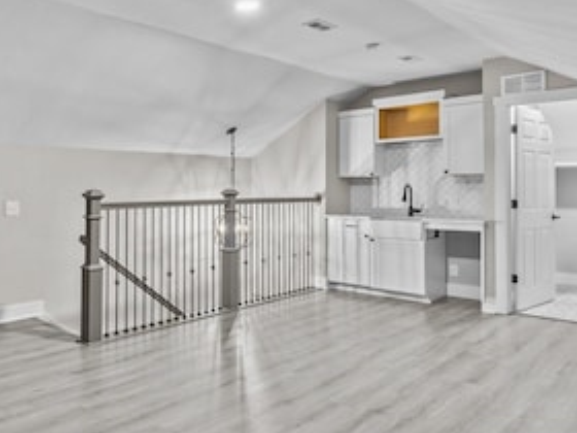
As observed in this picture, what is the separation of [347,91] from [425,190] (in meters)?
1.63

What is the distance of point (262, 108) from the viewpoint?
23.2ft

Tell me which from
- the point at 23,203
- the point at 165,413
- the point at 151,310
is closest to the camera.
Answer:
the point at 165,413

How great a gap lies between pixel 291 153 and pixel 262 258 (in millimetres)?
1977

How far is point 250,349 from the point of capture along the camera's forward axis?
4.68 metres

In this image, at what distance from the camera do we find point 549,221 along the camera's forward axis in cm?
736

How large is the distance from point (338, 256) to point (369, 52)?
8.93 ft

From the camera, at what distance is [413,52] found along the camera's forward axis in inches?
237

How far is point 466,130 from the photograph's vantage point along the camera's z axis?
22.7 ft

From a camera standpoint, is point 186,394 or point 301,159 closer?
point 186,394

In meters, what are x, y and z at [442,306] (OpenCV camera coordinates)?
(1.61, 0.99, 6.87)

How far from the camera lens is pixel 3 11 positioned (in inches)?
141

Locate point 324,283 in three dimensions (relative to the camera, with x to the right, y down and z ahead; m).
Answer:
(0.38, 0.86, 7.58)

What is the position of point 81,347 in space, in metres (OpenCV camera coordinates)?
(-1.76, 1.12, 4.41)

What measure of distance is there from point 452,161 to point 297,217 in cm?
194

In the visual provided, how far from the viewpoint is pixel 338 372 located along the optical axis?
4281 millimetres

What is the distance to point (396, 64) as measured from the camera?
655cm

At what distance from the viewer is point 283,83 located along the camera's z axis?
22.1ft

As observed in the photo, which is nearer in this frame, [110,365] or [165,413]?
[165,413]

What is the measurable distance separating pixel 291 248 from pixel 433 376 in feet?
11.1

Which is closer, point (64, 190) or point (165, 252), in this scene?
point (64, 190)

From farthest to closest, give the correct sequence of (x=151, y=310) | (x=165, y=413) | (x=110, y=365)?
(x=151, y=310)
(x=110, y=365)
(x=165, y=413)

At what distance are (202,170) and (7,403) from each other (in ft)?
16.3
